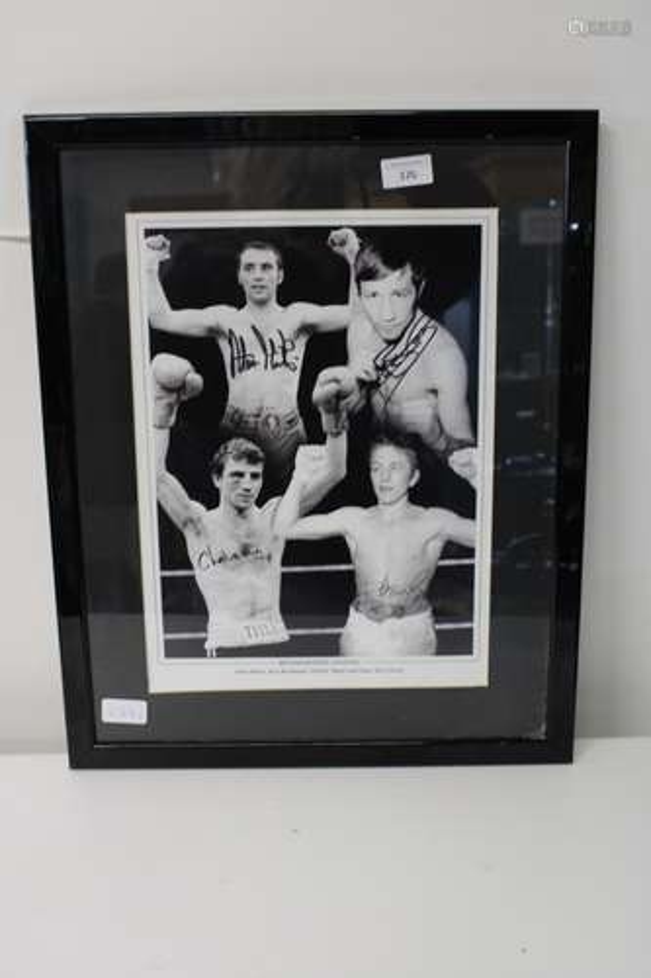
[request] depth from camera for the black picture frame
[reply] The black picture frame sits about 120 cm away.
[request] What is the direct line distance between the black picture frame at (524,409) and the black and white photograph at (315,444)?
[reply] I get 18 cm.
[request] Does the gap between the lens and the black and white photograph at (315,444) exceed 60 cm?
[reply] yes
